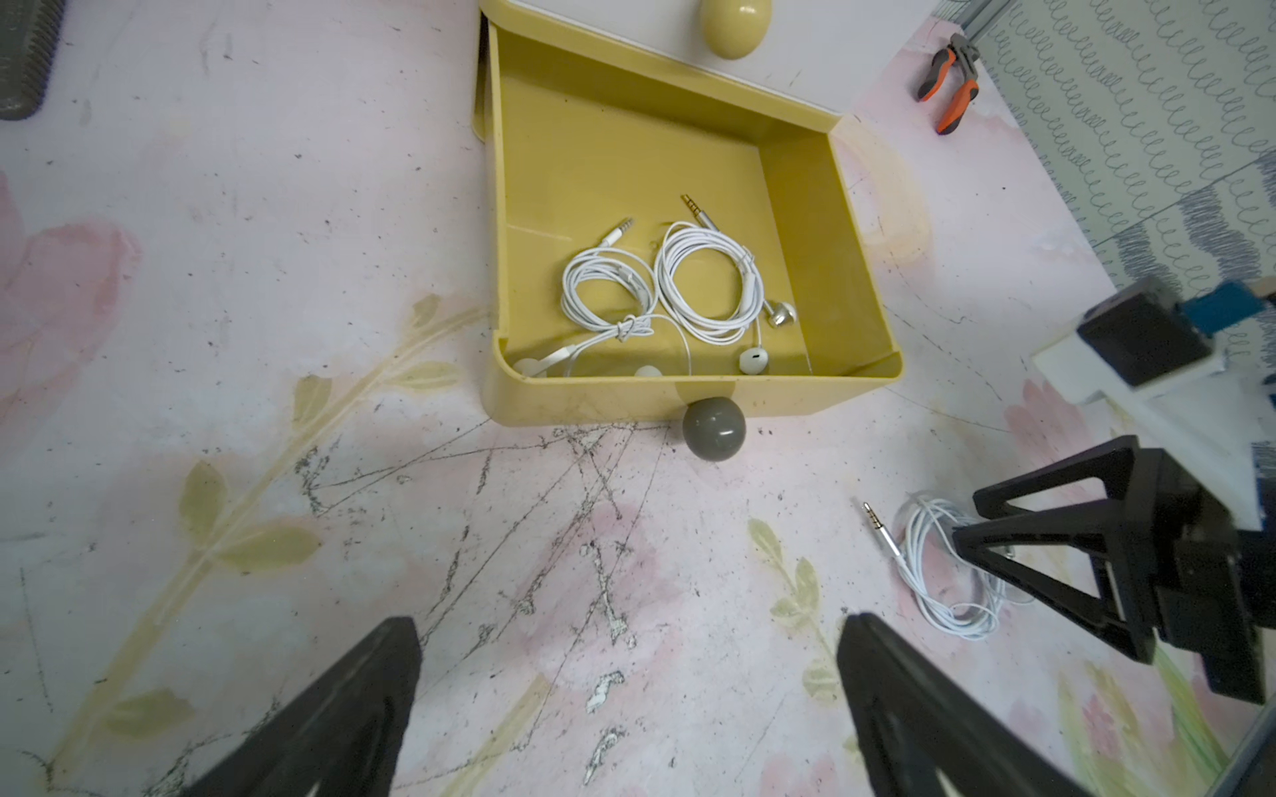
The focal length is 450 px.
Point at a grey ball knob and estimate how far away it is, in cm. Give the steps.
Pixel: (715, 419)
Endpoints: (683, 435), (745, 423)
Apparent size = √((745 − 683)² + (435 − 423)²) = 63 px
Physical size ≈ 2.8 cm
Distance from the camera = focal length × physical size ÷ apparent size = 450 × 2.8 ÷ 63 = 20.0 cm
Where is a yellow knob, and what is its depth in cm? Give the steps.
Pixel: (738, 37)
Endpoints: (702, 29), (767, 29)
Apparent size = 767 − 702 = 65 px
Physical size ≈ 2.6 cm
Distance from the camera = focal length × physical size ÷ apparent size = 450 × 2.6 ÷ 65 = 18.0 cm
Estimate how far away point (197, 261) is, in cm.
18.0
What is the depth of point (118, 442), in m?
0.15
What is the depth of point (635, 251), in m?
0.26
